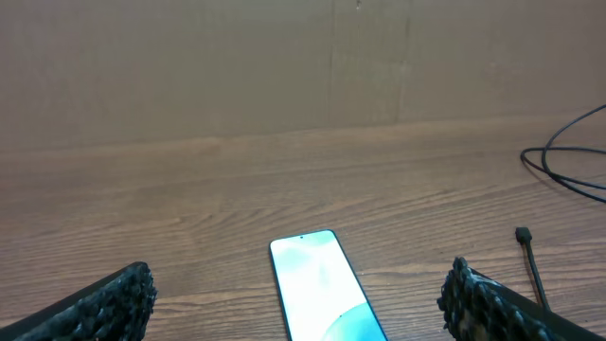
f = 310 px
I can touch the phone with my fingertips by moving 2.1 cm to the right, 15.4 cm down and 11.7 cm forward.
